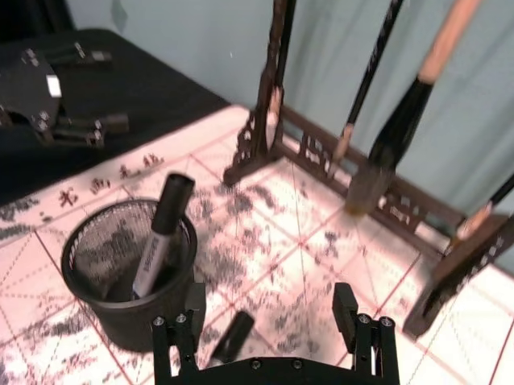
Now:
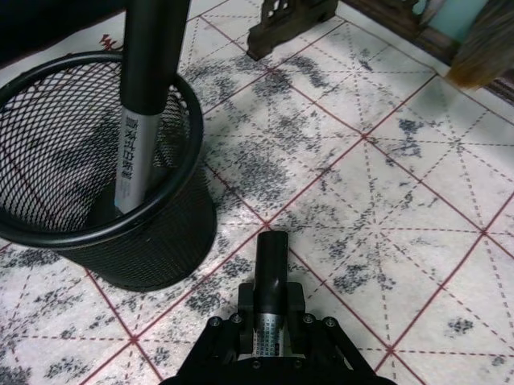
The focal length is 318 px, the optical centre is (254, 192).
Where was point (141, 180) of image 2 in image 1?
[154, 274]
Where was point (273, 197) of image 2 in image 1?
[237, 286]
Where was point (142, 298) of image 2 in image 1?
[142, 358]
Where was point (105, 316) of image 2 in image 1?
[114, 373]
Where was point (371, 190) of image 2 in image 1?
[304, 281]
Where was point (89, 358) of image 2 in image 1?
out of view
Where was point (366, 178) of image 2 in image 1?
[301, 272]
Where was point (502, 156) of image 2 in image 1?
[392, 258]
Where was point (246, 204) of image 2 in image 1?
[219, 290]
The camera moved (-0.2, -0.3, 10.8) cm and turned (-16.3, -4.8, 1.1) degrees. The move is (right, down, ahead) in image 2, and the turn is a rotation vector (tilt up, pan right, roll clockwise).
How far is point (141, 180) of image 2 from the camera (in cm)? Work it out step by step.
In image 1: (154, 274)
Lens distortion: small
With the camera's turn undone = (154, 274) rotated by (16.3, 4.8, -1.1) degrees = (186, 183)
Disparity in x = 186 - 141 = 45 px
Pixels from centre = 186 - 254 = -68 px
Depth = (focal length * move right - pixels from centre * move ahead) / disparity = (318 * (-0.2) - (-68) * 10.8) / 45 = (-63.6 - (-734.4)) / 45 = 670.8 / 45 = 14.9 cm
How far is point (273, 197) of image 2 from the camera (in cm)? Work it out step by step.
In image 1: (237, 286)
Lens distortion: small
With the camera's turn undone = (237, 286) rotated by (16.3, 4.8, -1.1) degrees = (265, 193)
Disparity in x = 265 - 273 = -8 px, too small to triangulate
Estimated depth ≈ 21.3 cm
